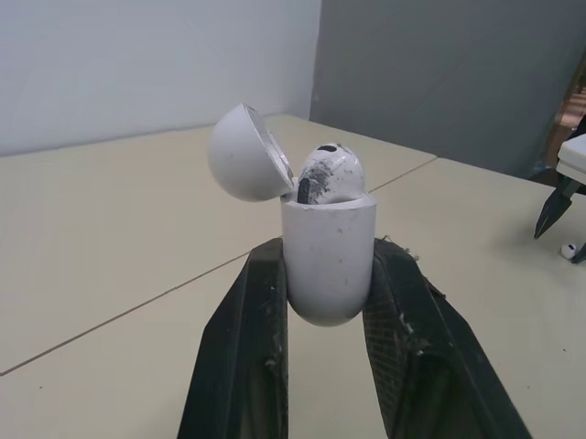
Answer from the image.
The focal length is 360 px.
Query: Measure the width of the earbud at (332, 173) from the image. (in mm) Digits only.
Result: 13
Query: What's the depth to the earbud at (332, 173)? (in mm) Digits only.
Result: 72
